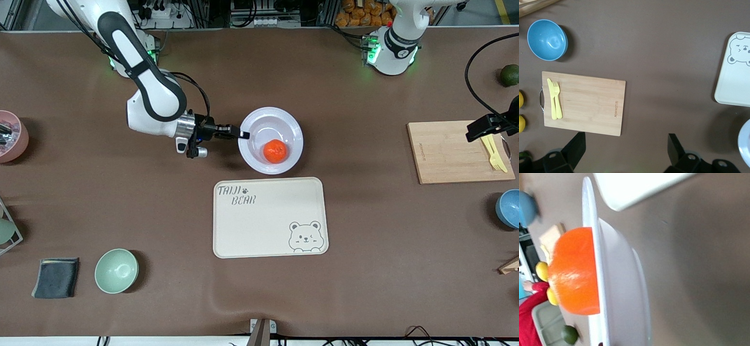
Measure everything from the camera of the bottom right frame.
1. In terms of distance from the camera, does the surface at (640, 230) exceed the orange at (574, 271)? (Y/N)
Y.
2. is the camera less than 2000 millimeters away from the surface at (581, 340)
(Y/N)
Y.
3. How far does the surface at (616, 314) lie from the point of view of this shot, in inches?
~5.9 inches.
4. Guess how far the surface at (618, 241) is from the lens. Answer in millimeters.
~170 millimeters.
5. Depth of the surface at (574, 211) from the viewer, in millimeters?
~614 millimeters.
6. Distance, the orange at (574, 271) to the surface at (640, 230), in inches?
~8.6 inches.
